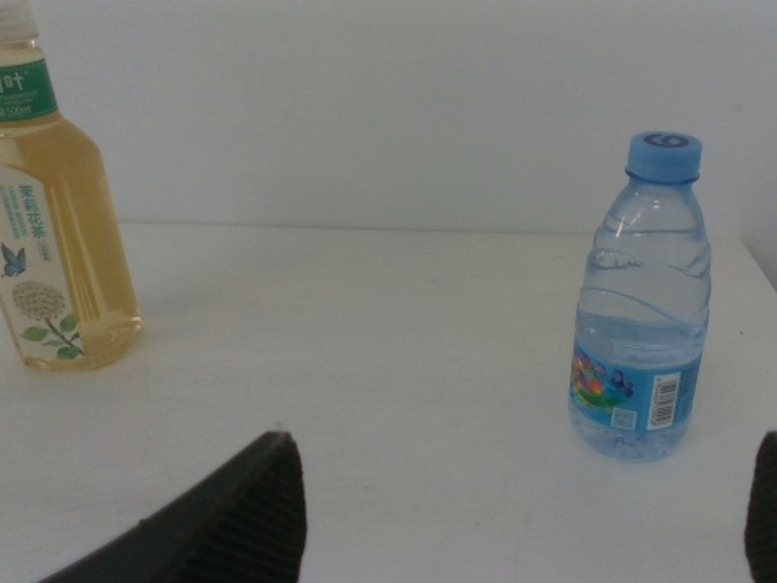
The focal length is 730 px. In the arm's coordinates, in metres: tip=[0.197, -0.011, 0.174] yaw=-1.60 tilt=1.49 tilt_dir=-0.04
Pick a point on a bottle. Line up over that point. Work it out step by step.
Bottle: at (641, 314)
Where the gripper would land: below the picture
Gap right in the picture: about 0.067 m
Gap up in the picture: about 0.210 m
Picture right, in the arm's axes = (cos(yaw), sin(yaw)) = (cos(-1.60), sin(-1.60)) = (-0.029, -1.000)
Picture up, in the arm's axes = (-sin(yaw), cos(yaw)) = (1.000, -0.029)
Move = gap right * picture right + gap up * picture up = 0.067 * (-0.029, -1.000) + 0.210 * (1.000, -0.029) = (0.208, -0.073) m
Goal = tip + move = (0.197, -0.011) + (0.208, -0.073) = (0.405, -0.084) m
Distance to move = sqrt(0.208^2 + (-0.073)^2) = 0.220 m
Lined up before the move (within 0.02 m)? 0.220 >= 0.02, so no
